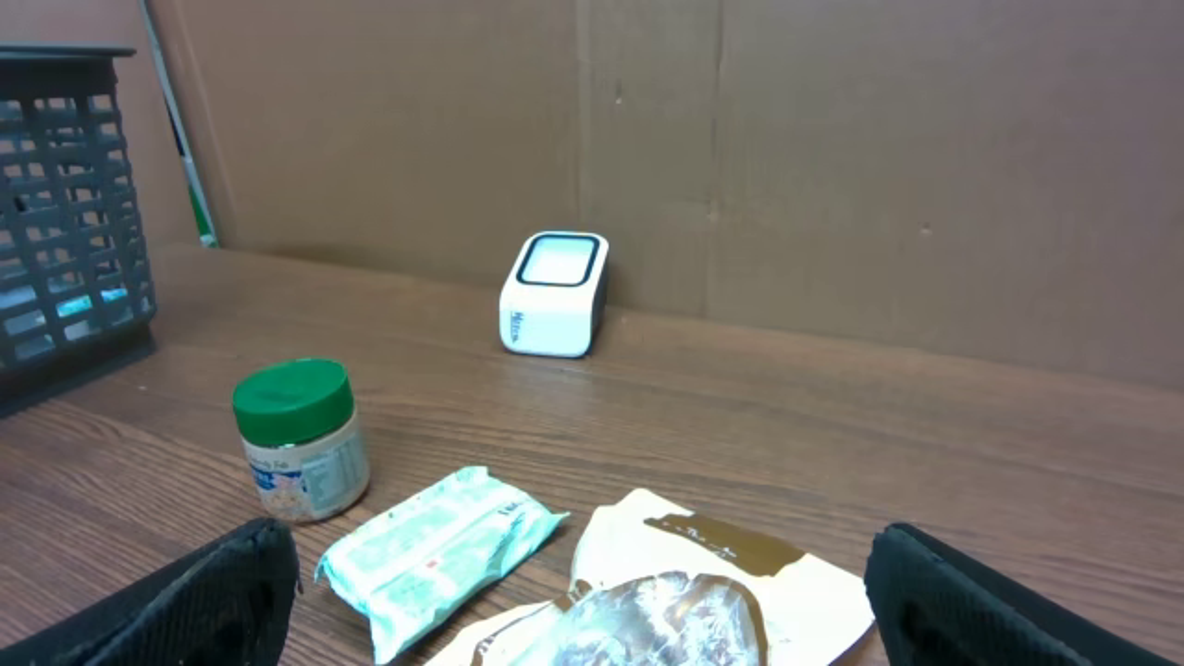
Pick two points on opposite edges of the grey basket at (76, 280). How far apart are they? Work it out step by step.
True size ≈ 27.3 cm
Edges: (77, 47), (77, 356)
Size in the image = 356 − 47 = 309 px
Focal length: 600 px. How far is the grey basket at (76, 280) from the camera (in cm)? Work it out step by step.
Distance = focal length × true size ÷ size in the image = 600 × 27.3 ÷ 309 = 53.0 cm
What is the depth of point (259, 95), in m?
0.809
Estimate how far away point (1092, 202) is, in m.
0.477
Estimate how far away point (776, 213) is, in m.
0.584
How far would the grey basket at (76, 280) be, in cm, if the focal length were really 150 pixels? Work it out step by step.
Distance = focal length × true size ÷ size in the image = 150 × 27.3 ÷ 309 = 13.3 cm
